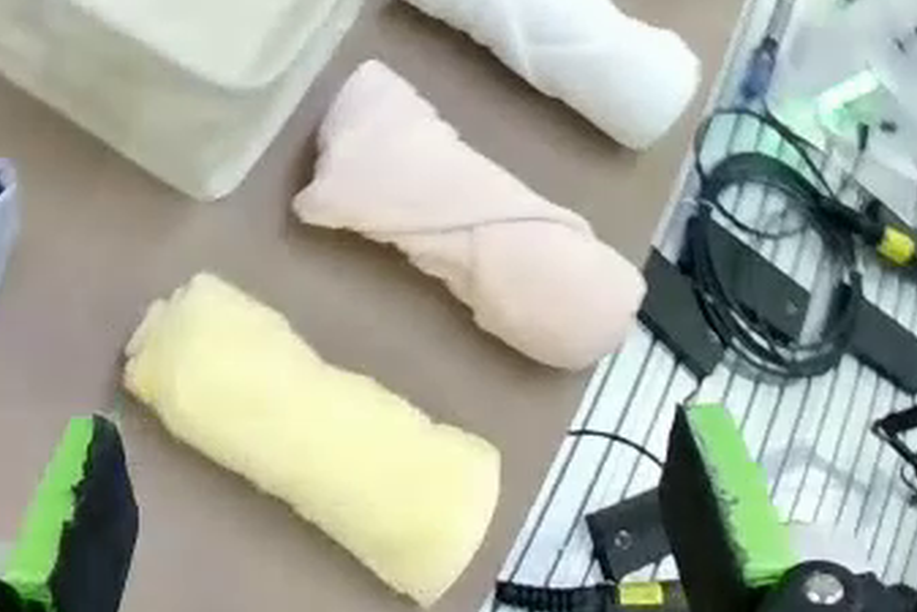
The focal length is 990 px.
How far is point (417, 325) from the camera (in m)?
0.620
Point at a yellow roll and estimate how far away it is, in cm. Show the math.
Position in the image: (390, 482)
Endpoints: (140, 329), (480, 539)
Apparent size = sqrt((480 - 140)^2 + (539 - 329)^2) = 400 px
Real size ≈ 21.8 cm
Depth = focal length * real size / apparent size = 990 * 21.8 / 400 = 54.0 cm
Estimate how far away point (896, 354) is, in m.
0.919
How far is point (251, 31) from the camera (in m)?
0.651
